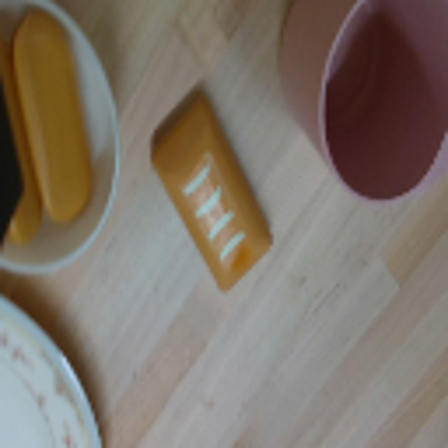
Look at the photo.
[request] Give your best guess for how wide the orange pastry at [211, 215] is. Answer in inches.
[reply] 1.8in
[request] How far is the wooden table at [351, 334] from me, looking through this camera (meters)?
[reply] 0.354m
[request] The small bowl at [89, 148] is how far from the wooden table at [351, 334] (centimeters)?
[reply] 23.0cm
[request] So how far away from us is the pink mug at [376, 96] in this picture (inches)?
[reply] 12.3in
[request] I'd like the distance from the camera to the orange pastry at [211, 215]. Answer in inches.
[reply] 11.6in
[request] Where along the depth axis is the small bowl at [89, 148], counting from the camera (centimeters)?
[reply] 29.1cm
